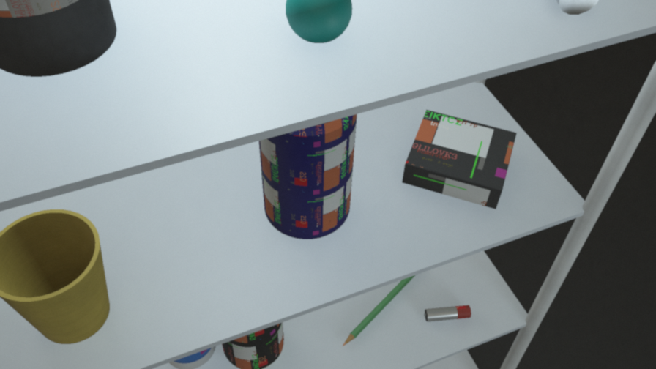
Q: How far apart, point to point, are the box @ (460, 159) and the battery @ (447, 313)? Measure in centimetres.
A: 21.9
Q: Depth check: is the battery @ (447, 313) in front of the surface at (347, 146) from the camera's point of view?
A: Nope
Q: Estimate how far from the lens the surface at (253, 145) is. Measure in centimetres.
A: 61.9
Q: Camera distance of the box @ (460, 159)? Measure in centimetres.
A: 57.6
Q: how far the cup @ (51, 266) from the surface at (355, 86)
Measure in centimetres.
A: 28.0
Q: Tell me how far into the scene the pencil @ (378, 310) sits, measured from the camera. Measure in centimetres.
A: 72.6
